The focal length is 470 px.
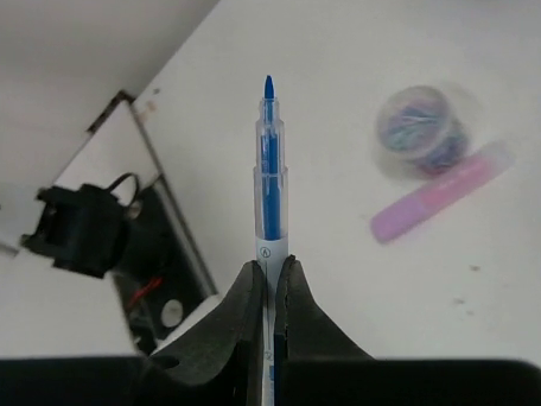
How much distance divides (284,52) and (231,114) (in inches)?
3.74

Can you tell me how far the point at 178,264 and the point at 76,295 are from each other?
20.0cm

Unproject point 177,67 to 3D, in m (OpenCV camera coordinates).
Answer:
(-0.133, -0.195, 0.683)

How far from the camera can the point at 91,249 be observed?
45.1cm

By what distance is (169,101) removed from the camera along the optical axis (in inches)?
26.13

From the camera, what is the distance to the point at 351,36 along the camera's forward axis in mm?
492

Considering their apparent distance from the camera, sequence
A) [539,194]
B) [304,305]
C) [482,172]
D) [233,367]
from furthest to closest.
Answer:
[482,172] → [539,194] → [304,305] → [233,367]

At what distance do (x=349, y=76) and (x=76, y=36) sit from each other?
16.48 inches

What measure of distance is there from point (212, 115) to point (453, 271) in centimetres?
36.0

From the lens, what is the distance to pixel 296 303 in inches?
4.07

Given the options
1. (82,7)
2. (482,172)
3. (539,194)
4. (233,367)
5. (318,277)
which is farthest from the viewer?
(82,7)

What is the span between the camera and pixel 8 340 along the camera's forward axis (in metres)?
0.711

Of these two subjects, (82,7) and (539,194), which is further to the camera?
(82,7)

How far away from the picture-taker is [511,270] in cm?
31.9

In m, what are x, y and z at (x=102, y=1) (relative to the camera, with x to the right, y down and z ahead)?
(-0.230, -0.276, 0.655)

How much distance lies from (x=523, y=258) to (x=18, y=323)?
2.274 feet

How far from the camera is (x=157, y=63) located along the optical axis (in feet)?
2.445

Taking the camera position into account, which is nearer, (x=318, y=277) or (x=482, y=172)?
(x=482, y=172)

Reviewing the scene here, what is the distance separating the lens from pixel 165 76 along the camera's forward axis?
2.274 ft

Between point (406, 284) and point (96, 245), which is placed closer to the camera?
point (406, 284)

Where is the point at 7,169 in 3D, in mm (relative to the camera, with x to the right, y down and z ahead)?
(-419, -54, 764)

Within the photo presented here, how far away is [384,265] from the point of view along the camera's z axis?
0.380 metres

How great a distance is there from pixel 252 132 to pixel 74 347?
355 millimetres
